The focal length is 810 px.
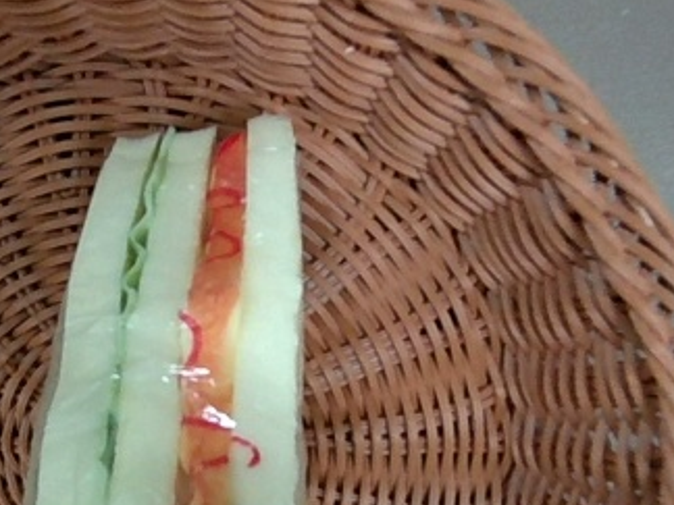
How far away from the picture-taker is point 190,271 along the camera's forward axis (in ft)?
0.533

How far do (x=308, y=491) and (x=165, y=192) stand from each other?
0.099 m

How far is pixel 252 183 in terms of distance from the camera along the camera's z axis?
178 millimetres

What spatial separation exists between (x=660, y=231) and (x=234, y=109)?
0.351 ft

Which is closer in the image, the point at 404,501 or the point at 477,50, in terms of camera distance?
the point at 477,50

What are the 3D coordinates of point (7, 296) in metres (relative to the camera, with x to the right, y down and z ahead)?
(-0.095, 0.012, 0.223)

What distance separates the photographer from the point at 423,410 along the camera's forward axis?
0.227 m

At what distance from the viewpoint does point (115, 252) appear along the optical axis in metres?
0.169

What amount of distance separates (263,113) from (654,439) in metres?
0.123

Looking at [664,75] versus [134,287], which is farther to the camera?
[664,75]

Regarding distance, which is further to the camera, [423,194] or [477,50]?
[423,194]

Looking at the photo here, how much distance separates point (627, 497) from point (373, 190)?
97 mm

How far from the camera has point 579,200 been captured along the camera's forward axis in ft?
0.590

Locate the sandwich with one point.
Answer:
[177,464]

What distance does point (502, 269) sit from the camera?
0.213m

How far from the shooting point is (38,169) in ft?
0.711

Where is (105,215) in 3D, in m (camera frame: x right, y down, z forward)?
(-0.052, -0.008, 0.177)

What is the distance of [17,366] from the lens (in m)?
0.225
